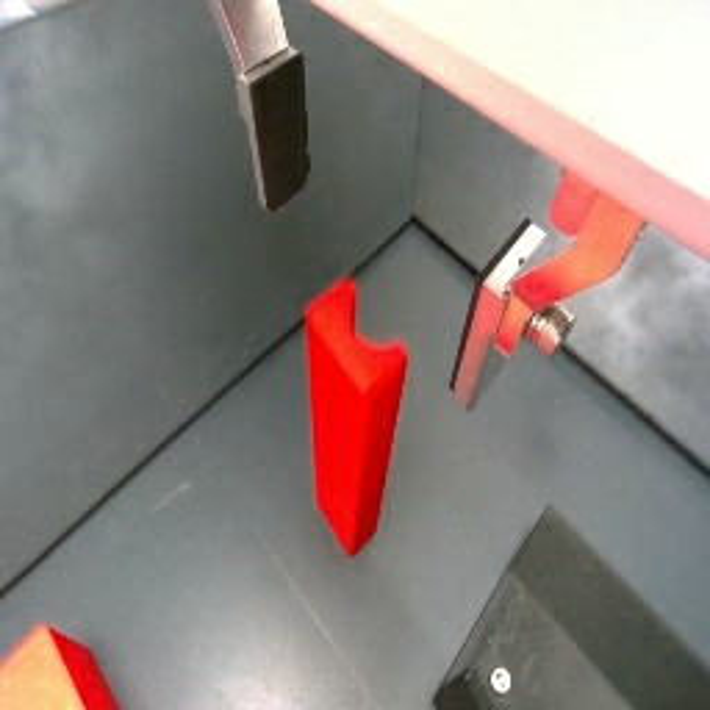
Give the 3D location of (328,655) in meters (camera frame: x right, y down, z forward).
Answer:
(-0.011, 0.133, 0.253)

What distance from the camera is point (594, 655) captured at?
24.8cm

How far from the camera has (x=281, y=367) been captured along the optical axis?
343 millimetres

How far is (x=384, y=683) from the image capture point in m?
0.248

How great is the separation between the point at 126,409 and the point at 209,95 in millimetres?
174

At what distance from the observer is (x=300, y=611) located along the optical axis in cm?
26.4

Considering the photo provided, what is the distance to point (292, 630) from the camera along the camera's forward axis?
0.259 m

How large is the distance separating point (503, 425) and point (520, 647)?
118 millimetres

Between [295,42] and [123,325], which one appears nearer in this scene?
[123,325]

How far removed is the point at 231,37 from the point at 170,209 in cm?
19.8

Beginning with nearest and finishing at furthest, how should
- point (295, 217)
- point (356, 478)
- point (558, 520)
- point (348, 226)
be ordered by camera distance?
point (356, 478) < point (558, 520) < point (295, 217) < point (348, 226)

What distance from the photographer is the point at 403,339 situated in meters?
0.360

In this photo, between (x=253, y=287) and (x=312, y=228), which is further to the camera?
(x=312, y=228)

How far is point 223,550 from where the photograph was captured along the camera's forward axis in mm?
278

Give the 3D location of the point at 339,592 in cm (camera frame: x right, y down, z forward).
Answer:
(-0.4, 11.1, 27.0)

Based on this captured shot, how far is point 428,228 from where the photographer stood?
412 millimetres

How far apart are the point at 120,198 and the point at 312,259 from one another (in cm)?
14.4

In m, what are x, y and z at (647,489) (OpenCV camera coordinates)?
(0.215, 0.072, 0.307)

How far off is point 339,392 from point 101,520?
0.205 m

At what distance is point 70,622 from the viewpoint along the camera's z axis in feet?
0.841

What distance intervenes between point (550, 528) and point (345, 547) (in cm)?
12.6

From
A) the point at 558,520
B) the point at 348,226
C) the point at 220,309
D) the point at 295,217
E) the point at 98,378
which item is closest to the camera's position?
the point at 558,520

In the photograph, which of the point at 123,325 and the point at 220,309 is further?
the point at 220,309
